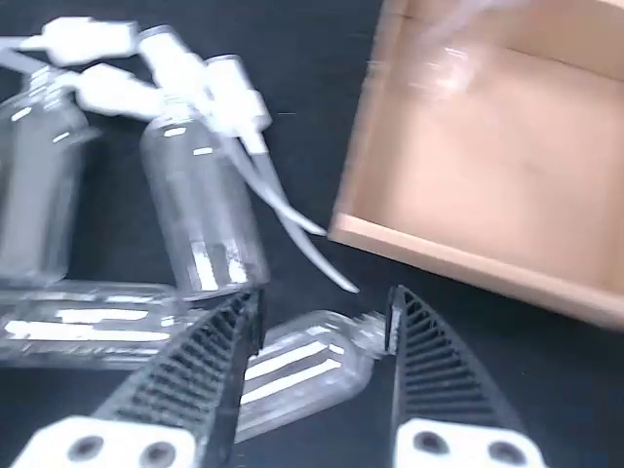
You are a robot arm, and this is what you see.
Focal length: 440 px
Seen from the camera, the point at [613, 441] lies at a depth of 23.4 cm.
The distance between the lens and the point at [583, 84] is 25.2 cm.
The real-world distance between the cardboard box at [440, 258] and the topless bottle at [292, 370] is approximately 9.9 cm.
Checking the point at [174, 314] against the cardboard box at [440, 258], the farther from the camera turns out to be the point at [174, 314].
